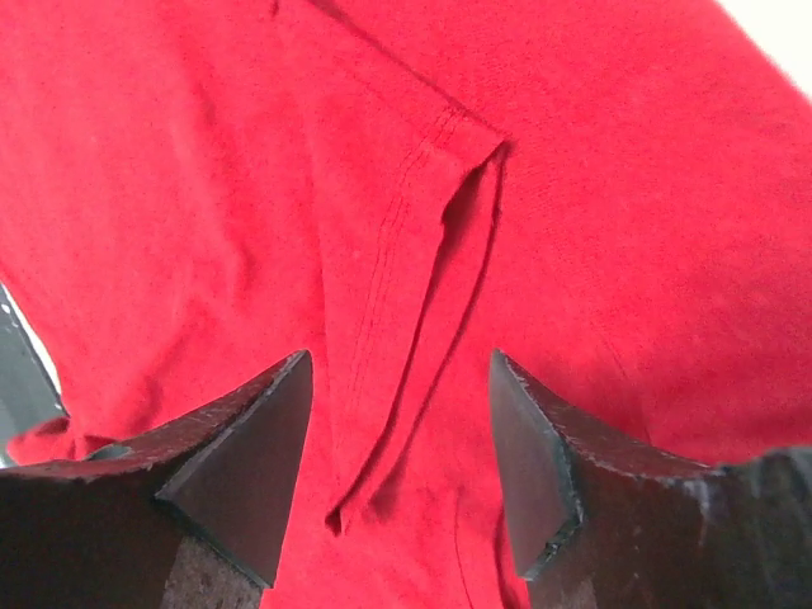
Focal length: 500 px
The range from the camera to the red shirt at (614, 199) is 159 millimetres.
